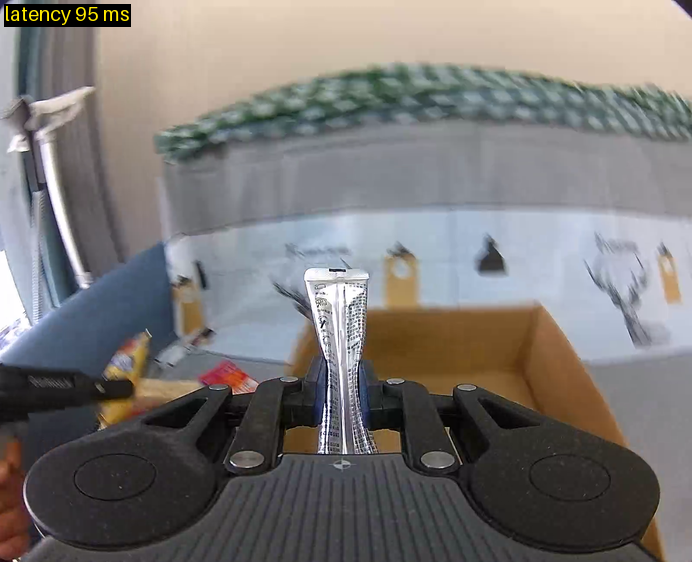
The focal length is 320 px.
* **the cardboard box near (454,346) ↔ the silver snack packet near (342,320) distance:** 0.285 m.
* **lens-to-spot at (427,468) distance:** 0.054 m.
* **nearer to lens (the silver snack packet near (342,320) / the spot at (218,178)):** The silver snack packet near (342,320).
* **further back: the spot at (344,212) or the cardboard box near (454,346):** The spot at (344,212).
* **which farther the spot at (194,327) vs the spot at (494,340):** The spot at (194,327).
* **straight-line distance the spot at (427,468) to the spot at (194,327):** 0.625 m.
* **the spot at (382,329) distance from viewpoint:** 0.382 m.
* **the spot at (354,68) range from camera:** 0.629 m.
